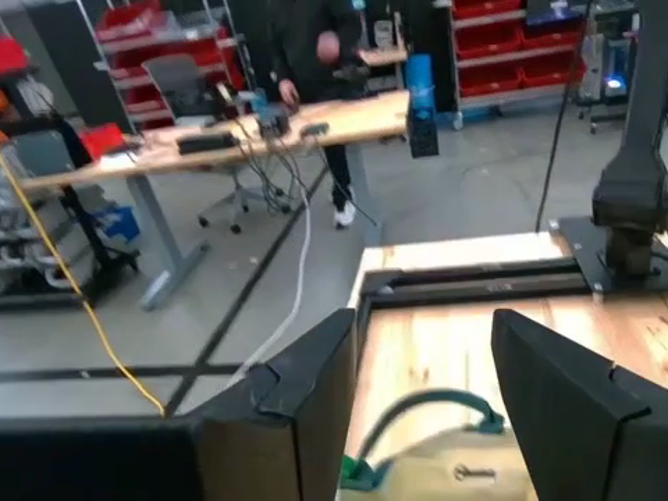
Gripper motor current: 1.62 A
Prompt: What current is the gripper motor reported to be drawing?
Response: The gripper motor is drawing 1.62 A.

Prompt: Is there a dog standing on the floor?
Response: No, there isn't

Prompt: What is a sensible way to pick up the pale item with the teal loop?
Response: Lift it by the loop

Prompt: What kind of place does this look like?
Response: It looks like an indoor workshop or lab with a grey floor.

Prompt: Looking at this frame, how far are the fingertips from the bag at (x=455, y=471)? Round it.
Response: 9 inches

